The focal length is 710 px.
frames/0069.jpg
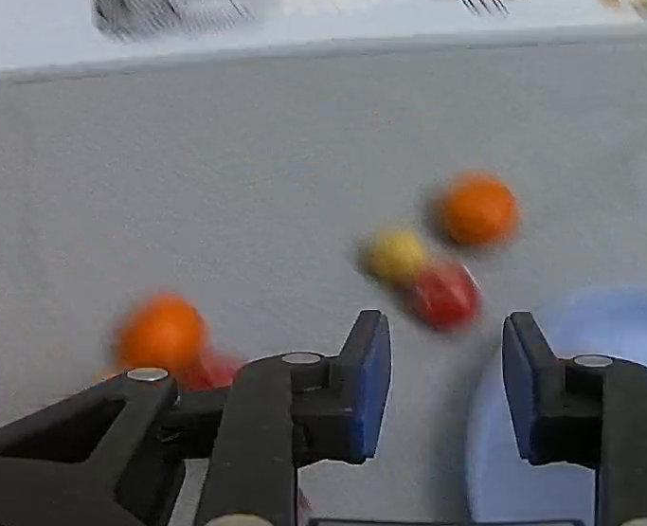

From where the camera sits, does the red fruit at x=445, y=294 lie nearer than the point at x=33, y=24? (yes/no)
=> yes
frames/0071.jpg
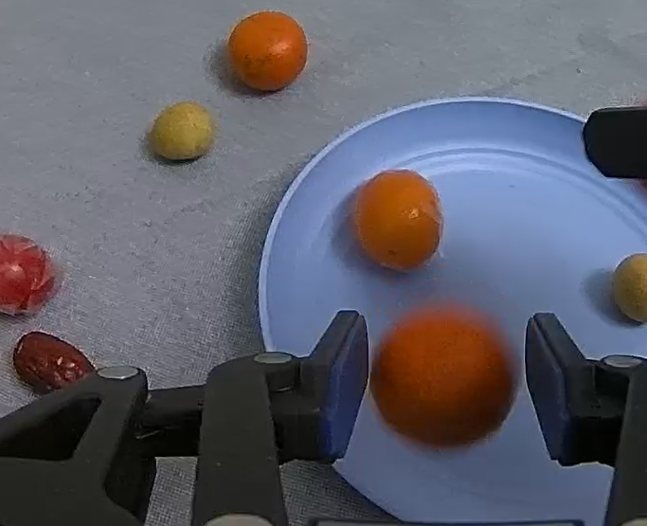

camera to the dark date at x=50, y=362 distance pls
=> The distance between the lens and the dark date at x=50, y=362 is 0.237 m.
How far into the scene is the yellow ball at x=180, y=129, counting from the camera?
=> Measured from the camera, the yellow ball at x=180, y=129 is 0.300 m away.
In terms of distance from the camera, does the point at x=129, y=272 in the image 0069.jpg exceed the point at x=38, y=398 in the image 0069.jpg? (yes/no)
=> yes
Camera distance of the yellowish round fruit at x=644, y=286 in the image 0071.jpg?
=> Relative to the camera, the yellowish round fruit at x=644, y=286 in the image 0071.jpg sits at a depth of 0.268 m.
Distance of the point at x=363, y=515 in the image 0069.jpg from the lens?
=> The camera's distance to the point at x=363, y=515 in the image 0069.jpg comes out to 0.272 m.
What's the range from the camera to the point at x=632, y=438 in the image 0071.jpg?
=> The camera depth at the point at x=632, y=438 in the image 0071.jpg is 0.079 m.
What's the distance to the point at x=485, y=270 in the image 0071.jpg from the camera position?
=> In camera coordinates, the point at x=485, y=270 in the image 0071.jpg has a depth of 0.285 m.
